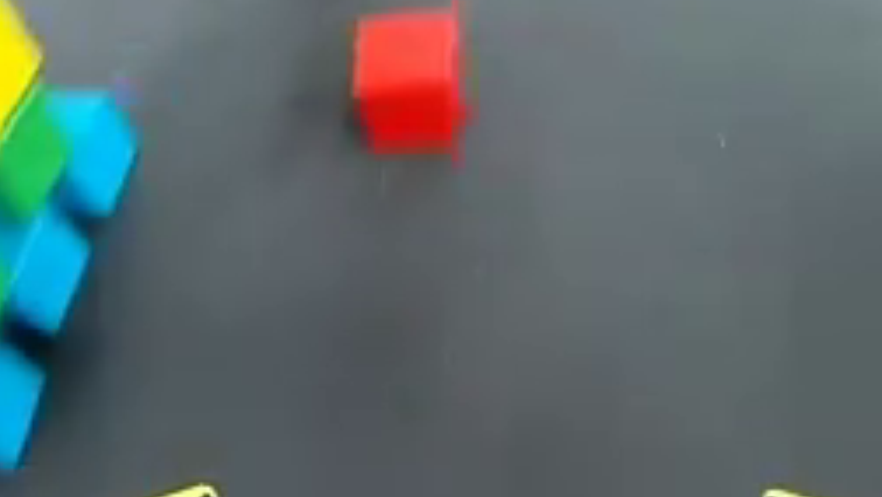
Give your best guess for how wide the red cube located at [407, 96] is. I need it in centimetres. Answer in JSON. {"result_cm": 3.1}
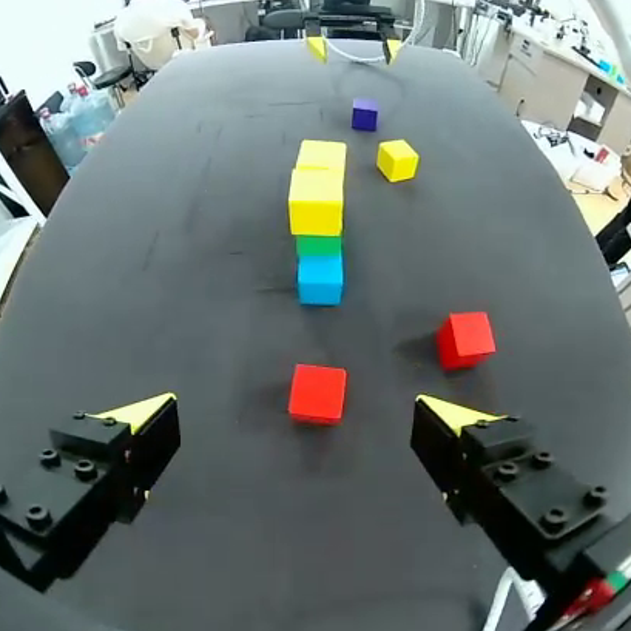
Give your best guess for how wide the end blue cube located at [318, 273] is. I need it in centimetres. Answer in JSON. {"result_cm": 3.0}
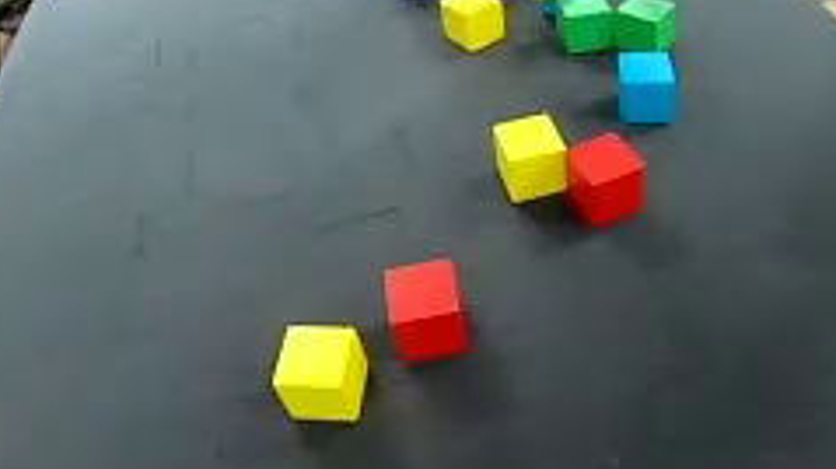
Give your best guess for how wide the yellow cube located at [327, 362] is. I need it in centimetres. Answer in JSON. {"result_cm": 3.8}
